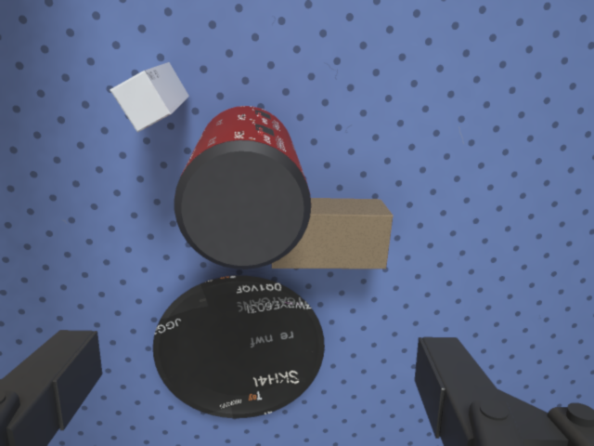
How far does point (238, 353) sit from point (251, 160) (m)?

0.229 m.

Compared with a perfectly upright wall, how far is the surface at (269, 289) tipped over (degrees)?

62 deg.

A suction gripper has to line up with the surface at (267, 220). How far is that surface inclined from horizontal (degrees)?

0 deg.

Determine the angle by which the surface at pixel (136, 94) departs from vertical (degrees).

90 deg.

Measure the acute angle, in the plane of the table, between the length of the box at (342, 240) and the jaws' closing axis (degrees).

2 deg.

